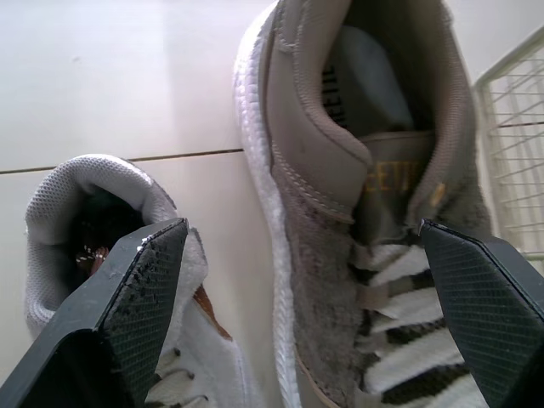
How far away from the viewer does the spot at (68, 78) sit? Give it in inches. 7.2 inches
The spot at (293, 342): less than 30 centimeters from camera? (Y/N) Y
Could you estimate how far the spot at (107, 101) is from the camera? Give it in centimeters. 18.4 centimeters
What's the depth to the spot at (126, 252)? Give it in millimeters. 71 millimeters
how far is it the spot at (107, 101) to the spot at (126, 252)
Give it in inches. 5.7 inches
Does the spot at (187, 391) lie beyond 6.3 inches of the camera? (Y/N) N
